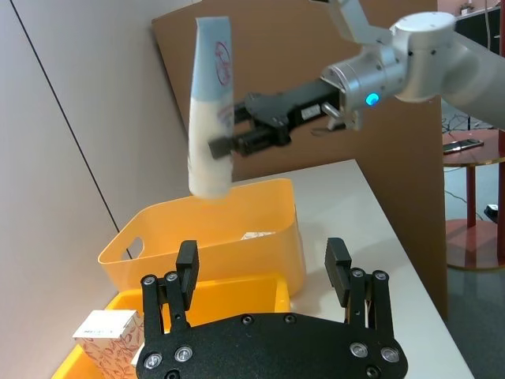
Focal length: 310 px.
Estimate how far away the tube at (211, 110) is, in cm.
29.6
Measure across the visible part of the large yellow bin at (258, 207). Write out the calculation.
True size ≈ 27.4 cm
Edges: (102, 265), (298, 234)
Size in pixels = √((298 − 102)² + (265 − 234)²) = 198 px
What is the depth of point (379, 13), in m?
0.746
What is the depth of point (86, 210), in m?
0.534
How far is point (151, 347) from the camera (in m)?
0.118
